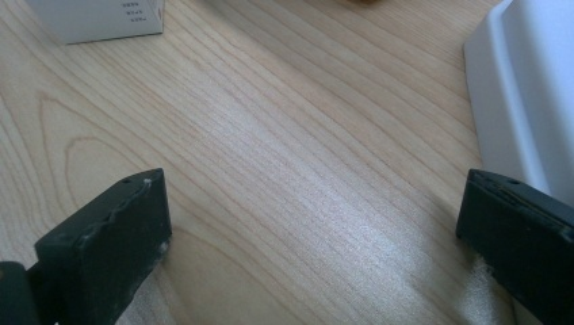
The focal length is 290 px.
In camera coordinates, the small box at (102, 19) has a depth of 128 mm.
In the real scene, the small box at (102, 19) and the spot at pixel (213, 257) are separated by 115 mm, point to point.
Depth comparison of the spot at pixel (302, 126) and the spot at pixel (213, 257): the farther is the spot at pixel (302, 126).
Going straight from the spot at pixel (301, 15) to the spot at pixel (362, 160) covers 82 mm.
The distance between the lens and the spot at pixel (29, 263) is 93 mm.
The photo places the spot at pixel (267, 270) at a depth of 92 mm.
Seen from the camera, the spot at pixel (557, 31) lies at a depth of 99 mm.
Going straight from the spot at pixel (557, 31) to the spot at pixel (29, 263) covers 190 mm.
